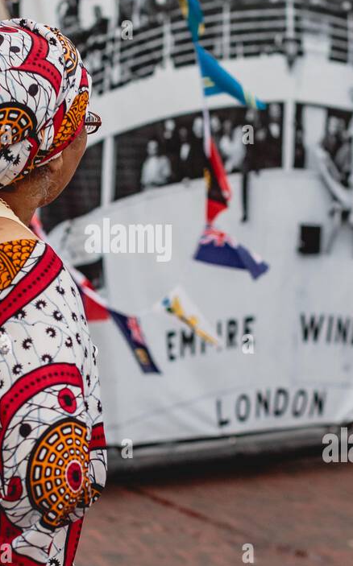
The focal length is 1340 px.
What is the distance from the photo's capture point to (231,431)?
7.01 m

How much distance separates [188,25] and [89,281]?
4.17 feet

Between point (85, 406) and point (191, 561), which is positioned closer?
point (85, 406)

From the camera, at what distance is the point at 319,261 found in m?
7.22

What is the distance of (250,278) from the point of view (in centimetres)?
692

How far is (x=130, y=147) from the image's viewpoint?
250 inches

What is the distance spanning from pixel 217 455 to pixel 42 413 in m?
5.09

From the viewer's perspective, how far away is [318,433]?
7.33m

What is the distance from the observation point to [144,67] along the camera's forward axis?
249 inches

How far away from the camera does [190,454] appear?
22.4 feet

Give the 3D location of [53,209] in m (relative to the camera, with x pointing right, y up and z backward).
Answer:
(-0.56, 0.33, -6.07)

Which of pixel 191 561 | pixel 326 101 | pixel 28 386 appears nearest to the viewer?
pixel 28 386

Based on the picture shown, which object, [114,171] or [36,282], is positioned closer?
[36,282]

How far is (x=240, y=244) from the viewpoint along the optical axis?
6.76m

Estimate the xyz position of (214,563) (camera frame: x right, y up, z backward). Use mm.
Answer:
(167, -1223, -5843)

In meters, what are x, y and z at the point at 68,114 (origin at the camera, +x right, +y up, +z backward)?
(-0.17, 0.26, -2.07)

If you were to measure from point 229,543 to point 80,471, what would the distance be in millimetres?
4333

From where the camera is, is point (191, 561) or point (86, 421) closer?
point (86, 421)

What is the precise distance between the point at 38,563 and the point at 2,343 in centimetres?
35

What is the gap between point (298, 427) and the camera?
732 cm

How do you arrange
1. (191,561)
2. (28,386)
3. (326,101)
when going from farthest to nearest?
(326,101)
(191,561)
(28,386)

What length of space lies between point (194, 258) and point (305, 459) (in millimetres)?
1870

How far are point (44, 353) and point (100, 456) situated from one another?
0.25 m
